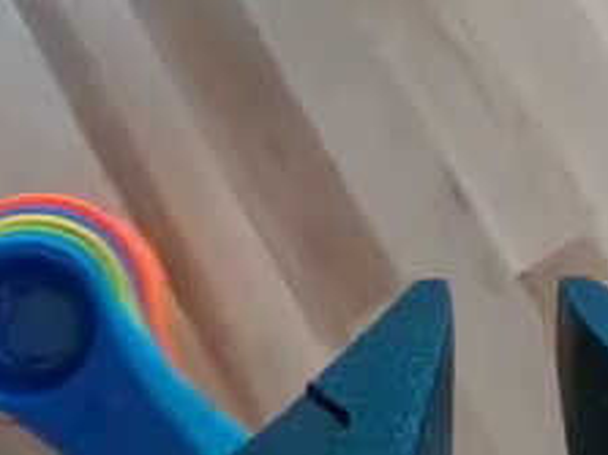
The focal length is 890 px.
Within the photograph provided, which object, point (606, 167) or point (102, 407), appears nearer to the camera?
point (102, 407)

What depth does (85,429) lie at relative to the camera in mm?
325

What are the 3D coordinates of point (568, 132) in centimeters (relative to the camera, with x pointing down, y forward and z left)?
(-4.3, 38.5, -12.0)

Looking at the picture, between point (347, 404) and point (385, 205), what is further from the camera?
point (385, 205)

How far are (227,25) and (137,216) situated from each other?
93 mm

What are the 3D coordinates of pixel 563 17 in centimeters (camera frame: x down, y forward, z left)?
(-9.6, 38.8, -11.9)

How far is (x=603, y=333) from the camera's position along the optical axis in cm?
8.4

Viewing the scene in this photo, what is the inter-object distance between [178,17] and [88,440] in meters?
0.185

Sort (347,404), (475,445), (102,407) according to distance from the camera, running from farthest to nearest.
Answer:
(475,445) → (102,407) → (347,404)

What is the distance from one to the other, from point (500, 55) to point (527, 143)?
0.042 meters

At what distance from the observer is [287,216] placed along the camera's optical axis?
39.3cm

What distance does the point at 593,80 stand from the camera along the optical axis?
0.385m

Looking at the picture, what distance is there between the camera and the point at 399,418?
0.227 feet

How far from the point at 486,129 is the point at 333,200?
0.247 feet

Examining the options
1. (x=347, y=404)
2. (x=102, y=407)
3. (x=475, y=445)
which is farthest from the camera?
(x=475, y=445)

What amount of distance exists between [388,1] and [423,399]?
34.4 centimetres

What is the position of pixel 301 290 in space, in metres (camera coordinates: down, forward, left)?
(0.027, 0.391, 0.000)

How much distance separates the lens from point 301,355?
38.9 cm

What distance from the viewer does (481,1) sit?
0.391m

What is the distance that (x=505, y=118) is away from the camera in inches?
15.26

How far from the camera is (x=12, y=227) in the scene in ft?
1.093

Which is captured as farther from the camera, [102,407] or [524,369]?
[524,369]

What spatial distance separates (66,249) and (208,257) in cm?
8.0
